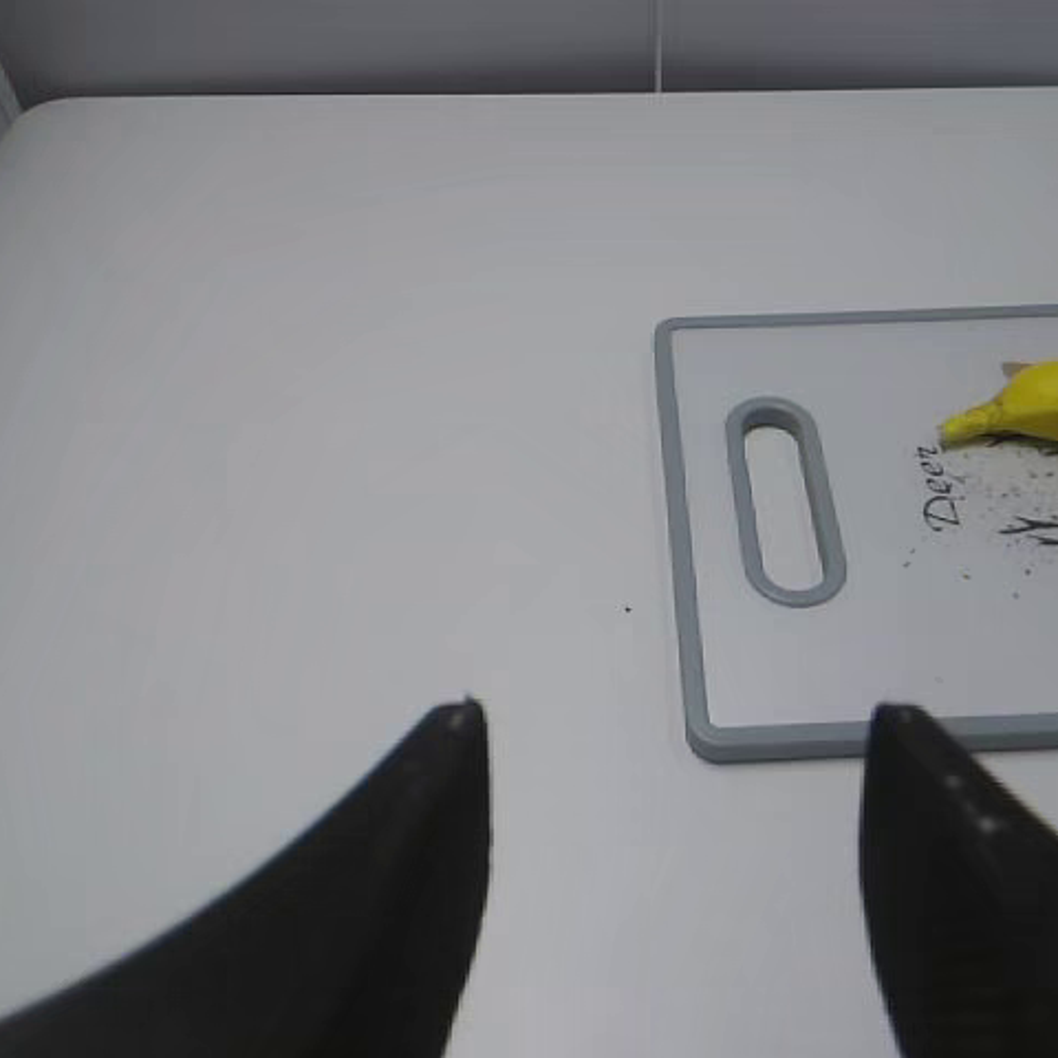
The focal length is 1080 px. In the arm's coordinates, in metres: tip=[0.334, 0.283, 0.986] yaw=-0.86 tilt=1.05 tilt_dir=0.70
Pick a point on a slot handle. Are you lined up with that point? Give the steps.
Slot handle: at (787, 499)
Where the gripper would land if lowered straight down: below the image
Error right in the image ≈ 0.057 m
Error up in the image ≈ 0.239 m
Image right, in the arm's axes = (cos(yaw), sin(yaw)) = (cos(-0.86), sin(-0.86)) = (0.652, -0.758)
Image up, in the arm's axes = (-sin(yaw), cos(yaw)) = (0.758, 0.652)
Move = error right * image right + error up * image up = 0.057 * (0.652, -0.758) + 0.239 * (0.758, 0.652) = (0.218, 0.113) m
New position = tip + move = (0.334, 0.283) + (0.218, 0.113) = (0.552, 0.396) m
Length of the move = sqrt(0.218^2 + 0.113^2) = 0.246 m
Lined up (within 0.02 m)? 0.246 >= 0.02, so no
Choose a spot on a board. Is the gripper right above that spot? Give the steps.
Board: at (695, 554)
Where the gripper would land if lowered straight down: below the image
Error right in the image ≈ 0.017 m
Error up in the image ≈ 0.208 m
Image right, in the arm's axes = (cos(yaw), sin(yaw)) = (cos(-0.86), sin(-0.86)) = (0.652, -0.758)
Image up, in the arm's axes = (-sin(yaw), cos(yaw)) = (0.758, 0.652)
Move = error right * image right + error up * image up = 0.017 * (0.652, -0.758) + 0.208 * (0.758, 0.652) = (0.169, 0.123) m
New position = tip + move = (0.334, 0.283) + (0.169, 0.123) = (0.503, 0.406) m
Length of the move = sqrt(0.169^2 + 0.123^2) = 0.209 m
Lined up (within 0.02 m)? 0.209 >= 0.02, so no
